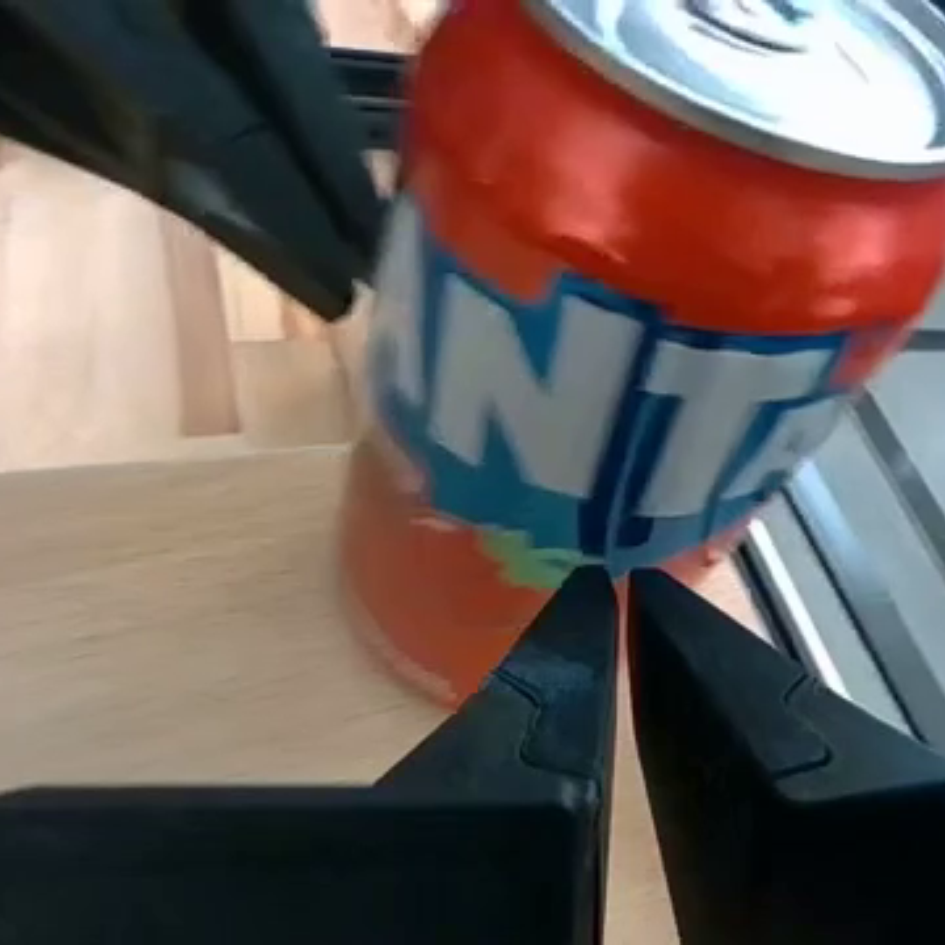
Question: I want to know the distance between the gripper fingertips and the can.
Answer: 4.1 cm

